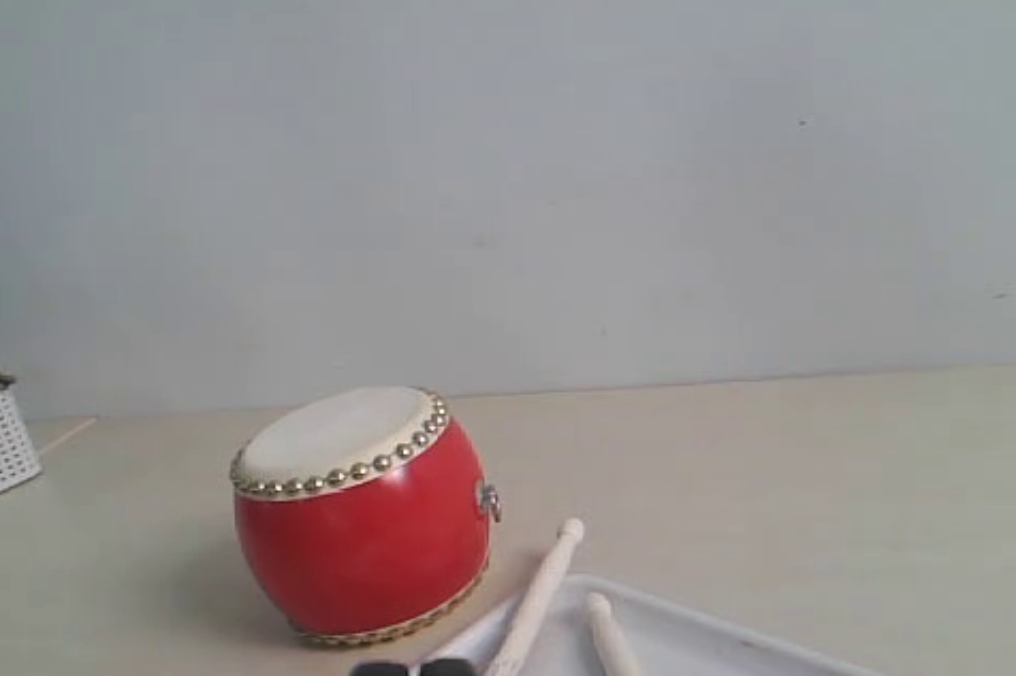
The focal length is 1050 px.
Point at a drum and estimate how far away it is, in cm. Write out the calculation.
Location: (363, 497)
Edges: (254, 570), (477, 459)
Apparent span = sqrt((477 - 254)^2 + (570 - 459)^2) = 249 px
True span ≈ 13.2 cm
Distance = focal length * true span / apparent span = 1050 * 13.2 / 249 = 55.7 cm
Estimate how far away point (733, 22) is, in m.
0.620
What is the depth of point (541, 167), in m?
0.730
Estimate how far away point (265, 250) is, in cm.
90.5
